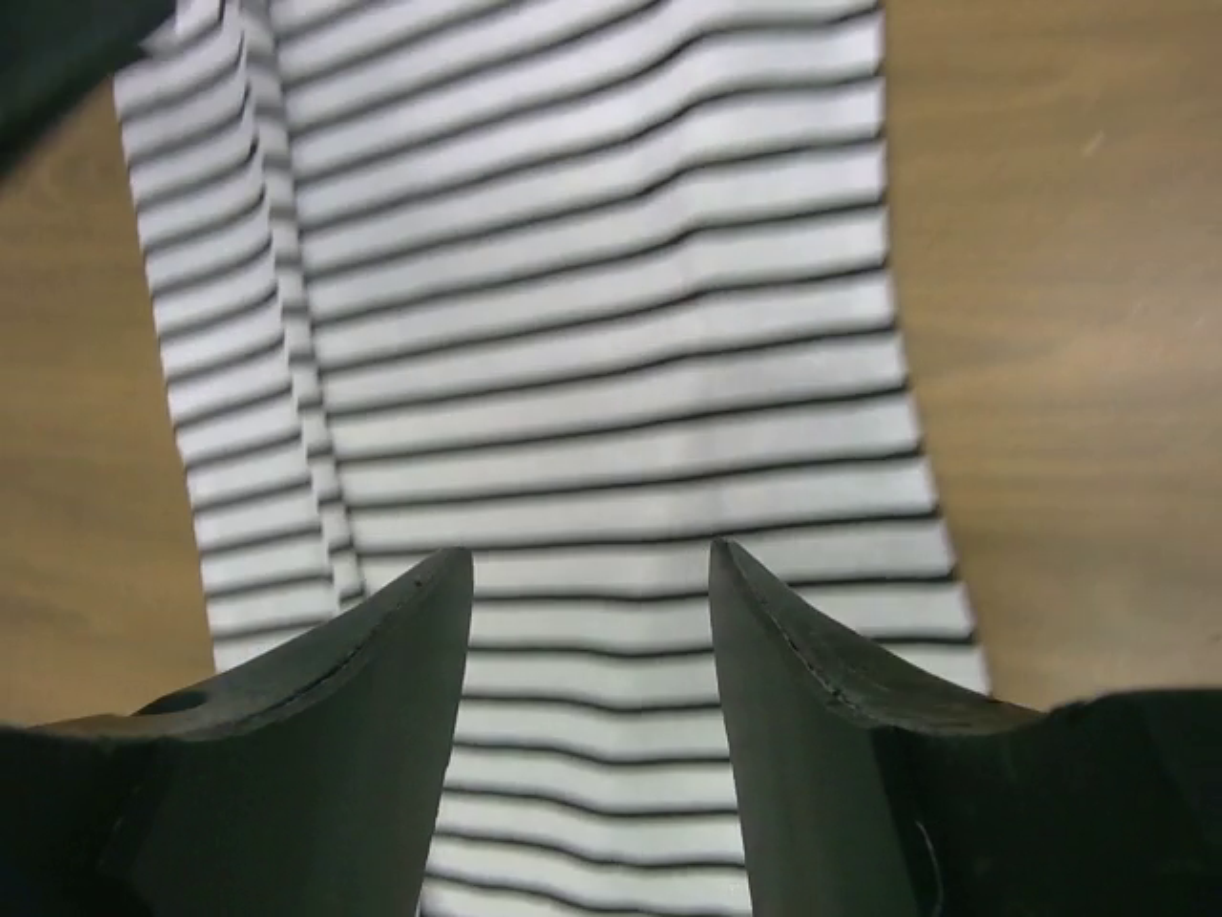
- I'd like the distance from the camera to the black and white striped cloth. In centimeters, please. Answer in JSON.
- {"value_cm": 25.5}
